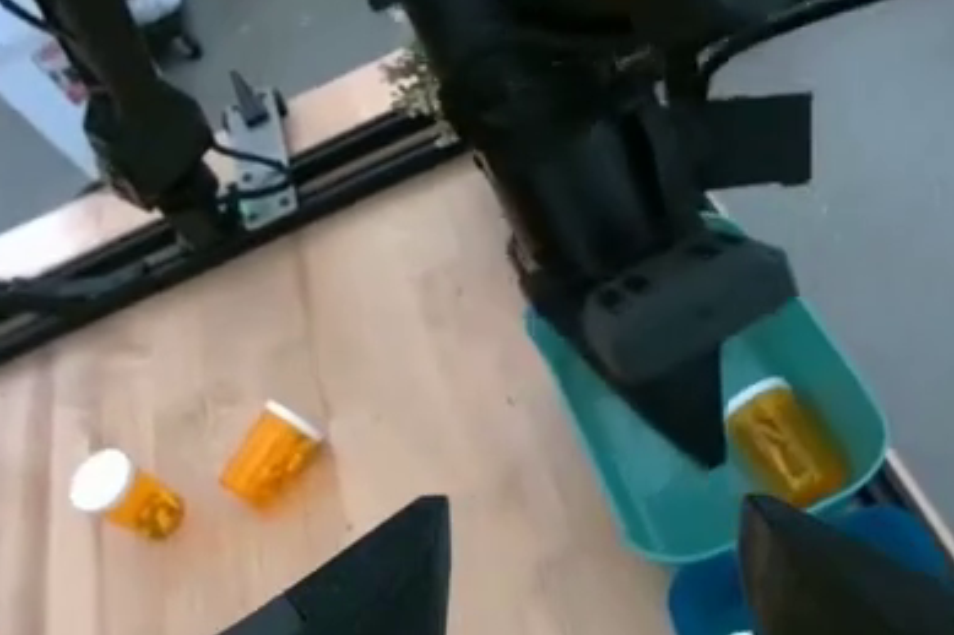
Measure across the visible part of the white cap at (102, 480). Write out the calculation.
Actual size ≈ 4.5 cm
Edges: (76, 507), (126, 457)
Size in the image = √((126 − 76)² + (507 − 457)²) = 71 px
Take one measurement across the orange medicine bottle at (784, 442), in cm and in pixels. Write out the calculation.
Actual size ≈ 5.1 cm
Edges: (743, 465), (823, 422)
Size in the image = √((823 − 743)² + (465 − 422)²) = 91 px
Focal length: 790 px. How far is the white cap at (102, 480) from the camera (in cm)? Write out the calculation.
Distance from the camera = focal length × actual size ÷ size in the image = 790 × 4.5 ÷ 71 = 50.1 cm
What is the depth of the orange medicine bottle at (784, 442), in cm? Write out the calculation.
Distance from the camera = focal length × actual size ÷ size in the image = 790 × 5.1 ÷ 91 = 44.3 cm
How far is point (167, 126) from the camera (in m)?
0.58
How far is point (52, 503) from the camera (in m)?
0.61
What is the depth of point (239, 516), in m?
0.56
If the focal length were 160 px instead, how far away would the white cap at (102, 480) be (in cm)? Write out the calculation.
Distance from the camera = focal length × actual size ÷ size in the image = 160 × 4.5 ÷ 71 = 10.1 cm
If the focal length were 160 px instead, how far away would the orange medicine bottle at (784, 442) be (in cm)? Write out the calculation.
Distance from the camera = focal length × actual size ÷ size in the image = 160 × 5.1 ÷ 91 = 9.0 cm
